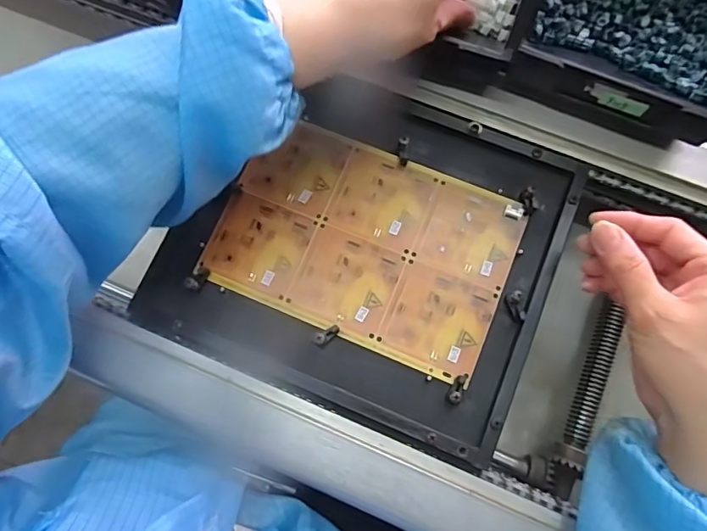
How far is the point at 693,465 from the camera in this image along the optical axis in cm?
24.9

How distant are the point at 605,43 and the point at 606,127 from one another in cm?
6.0

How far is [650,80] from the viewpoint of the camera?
325mm

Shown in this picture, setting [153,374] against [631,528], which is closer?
[631,528]

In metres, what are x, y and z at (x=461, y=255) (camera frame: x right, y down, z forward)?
(0.079, -0.007, 0.349)

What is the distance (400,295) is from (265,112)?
0.162 meters

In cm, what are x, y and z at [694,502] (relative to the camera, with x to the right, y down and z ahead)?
(17.2, 12.0, 24.1)

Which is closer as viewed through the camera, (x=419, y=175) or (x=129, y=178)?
(x=129, y=178)

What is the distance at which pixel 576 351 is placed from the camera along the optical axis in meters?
0.430

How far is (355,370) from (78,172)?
20.8 centimetres

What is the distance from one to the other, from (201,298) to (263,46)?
186mm

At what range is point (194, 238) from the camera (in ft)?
1.159

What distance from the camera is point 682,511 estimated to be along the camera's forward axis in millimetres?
237

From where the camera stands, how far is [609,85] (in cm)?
32.0

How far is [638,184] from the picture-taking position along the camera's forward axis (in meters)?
0.368

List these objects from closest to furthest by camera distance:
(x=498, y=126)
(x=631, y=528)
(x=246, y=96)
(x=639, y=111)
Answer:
(x=246, y=96) < (x=631, y=528) < (x=639, y=111) < (x=498, y=126)

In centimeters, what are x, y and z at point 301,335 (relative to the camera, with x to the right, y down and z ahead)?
(-3.7, 5.0, 34.2)

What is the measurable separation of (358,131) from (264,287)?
141 mm

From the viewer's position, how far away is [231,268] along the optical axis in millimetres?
351

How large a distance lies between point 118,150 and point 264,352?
0.556 feet

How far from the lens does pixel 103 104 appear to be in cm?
22.7

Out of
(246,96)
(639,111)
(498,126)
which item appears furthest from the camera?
(498,126)

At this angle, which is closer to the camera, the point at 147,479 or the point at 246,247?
the point at 147,479
